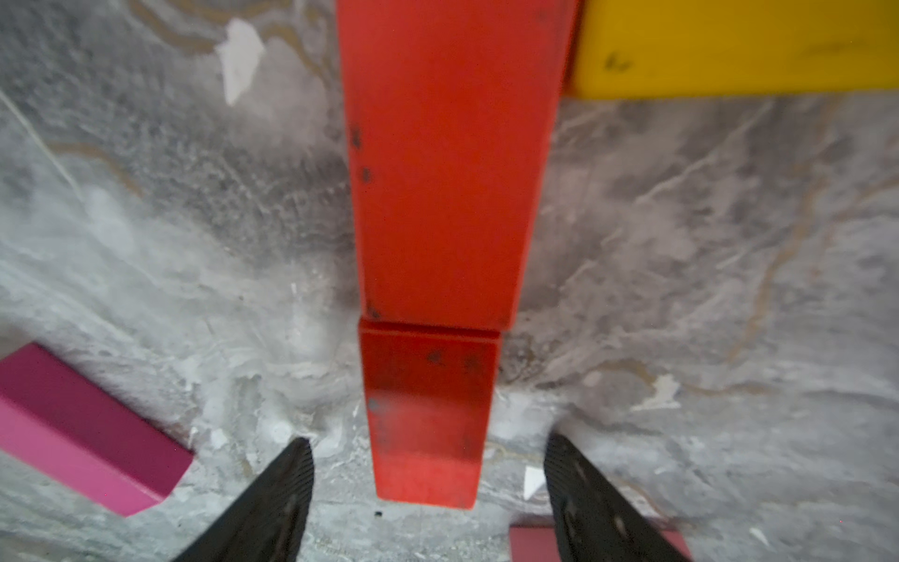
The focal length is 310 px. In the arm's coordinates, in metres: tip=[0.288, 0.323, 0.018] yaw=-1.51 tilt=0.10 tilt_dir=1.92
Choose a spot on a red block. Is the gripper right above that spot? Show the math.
Red block: pixel (429, 369)
Where the gripper would land: (434, 457)
Offset right in the image ≈ 0.000 m
Offset up in the image ≈ 0.044 m
Image right, in the arm's axes = (cos(yaw), sin(yaw)) = (cos(-1.51), sin(-1.51)) = (0.061, -0.998)
Image up, in the arm's axes = (-sin(yaw), cos(yaw)) = (0.998, 0.061)
Move = offset right * image right + offset up * image up = 0.000 * (0.061, -0.998) + 0.044 * (0.998, 0.061) = (0.044, 0.003) m
Goal = tip + move = (0.288, 0.323) + (0.044, 0.003) = (0.332, 0.326) m
Length of the move = sqrt(0.044^2 + 0.003^2) = 0.044 m
Lined up (within 0.02 m)? 0.044 >= 0.02, so no
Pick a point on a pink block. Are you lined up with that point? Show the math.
Pink block: pixel (70, 432)
Where the gripper would land: (434, 457)
Offset right in the image ≈ -0.108 m
Offset up in the image ≈ 0.008 m
Image right, in the arm's axes = (cos(yaw), sin(yaw)) = (cos(-1.51), sin(-1.51)) = (0.061, -0.998)
Image up, in the arm's axes = (-sin(yaw), cos(yaw)) = (0.998, 0.061)
Move = offset right * image right + offset up * image up = -0.108 * (0.061, -0.998) + 0.008 * (0.998, 0.061) = (0.001, 0.108) m
Goal = tip + move = (0.288, 0.323) + (0.001, 0.108) = (0.289, 0.431) m
Length of the move = sqrt(0.001^2 + 0.108^2) = 0.108 m
Lined up (within 0.02 m)? 0.108 >= 0.02, so no
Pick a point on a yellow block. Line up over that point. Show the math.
Yellow block: pixel (653, 48)
Where the gripper would land: (434, 457)
Offset right in the image ≈ 0.028 m
Offset up in the image ≈ 0.094 m
Image right, in the arm's axes = (cos(yaw), sin(yaw)) = (cos(-1.51), sin(-1.51)) = (0.061, -0.998)
Image up, in the arm's axes = (-sin(yaw), cos(yaw)) = (0.998, 0.061)
Move = offset right * image right + offset up * image up = 0.028 * (0.061, -0.998) + 0.094 * (0.998, 0.061) = (0.096, -0.022) m
Goal = tip + move = (0.288, 0.323) + (0.096, -0.022) = (0.384, 0.301) m
Length of the move = sqrt(0.096^2 + (-0.022)^2) = 0.098 m
Lined up to begin with (within 0.02 m)? 0.098 >= 0.02, so no
